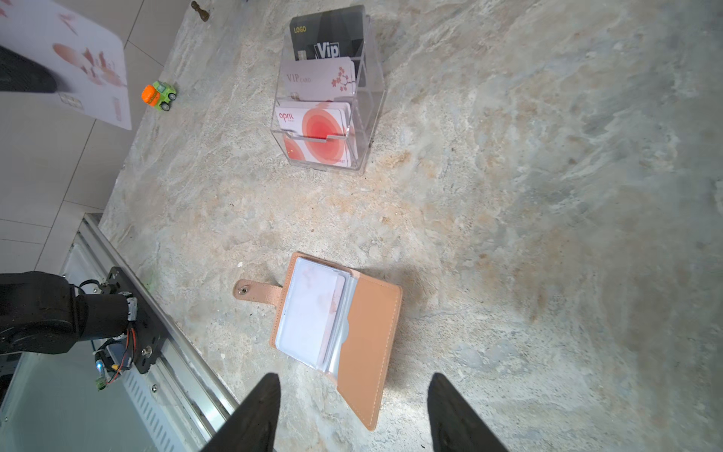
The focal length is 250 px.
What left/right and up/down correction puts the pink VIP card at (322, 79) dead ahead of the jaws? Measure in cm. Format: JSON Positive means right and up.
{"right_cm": -3.0, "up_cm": 10.9}
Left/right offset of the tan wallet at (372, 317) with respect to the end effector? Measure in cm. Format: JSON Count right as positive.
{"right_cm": 1.8}
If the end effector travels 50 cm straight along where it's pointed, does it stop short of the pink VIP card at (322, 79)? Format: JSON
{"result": false}
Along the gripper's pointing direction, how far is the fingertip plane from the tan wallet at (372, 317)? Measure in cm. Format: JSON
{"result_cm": 10.8}
